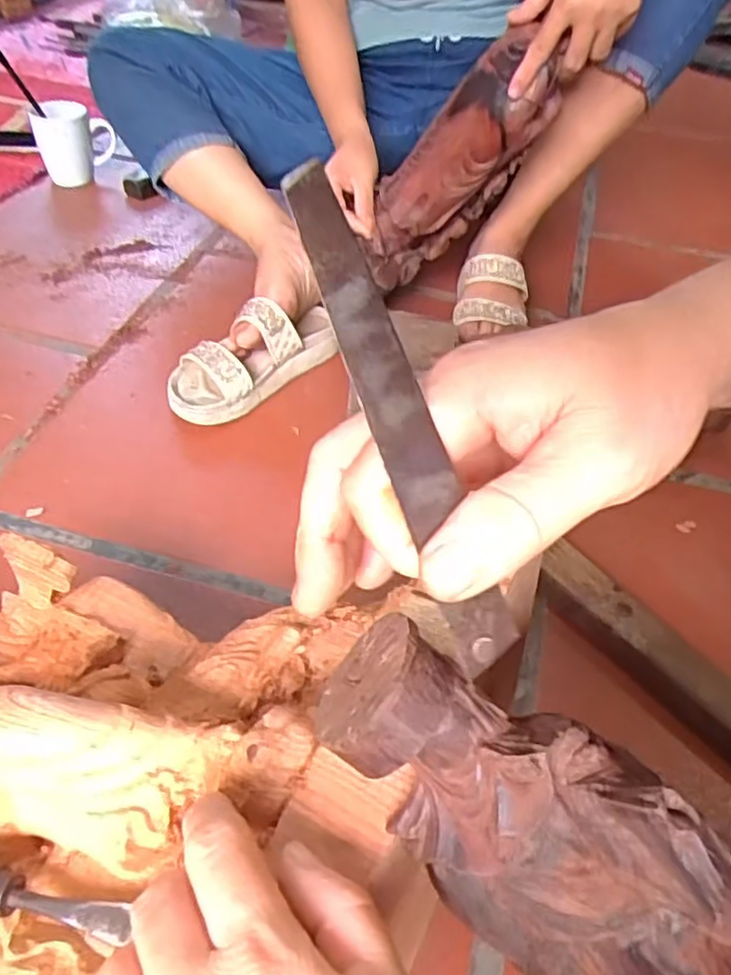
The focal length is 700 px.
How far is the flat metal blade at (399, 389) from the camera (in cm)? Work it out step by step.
Endpoints: (303, 167), (495, 661)
Physical size ≈ 14.2 cm
Size in pixels = √((495 − 303)² + (661 − 167)²) = 530 px
Depth = focal length × physical size / size in pixels = 700 × 14.2 / 530 = 18.8 cm
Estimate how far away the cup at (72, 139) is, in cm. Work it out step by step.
Endpoints: (72, 101), (72, 188)
Physical size ≈ 13.2 cm
Size in pixels = 188 − 101 = 87 px
Depth = focal length × physical size / size in pixels = 700 × 13.2 / 87 = 106.2 cm
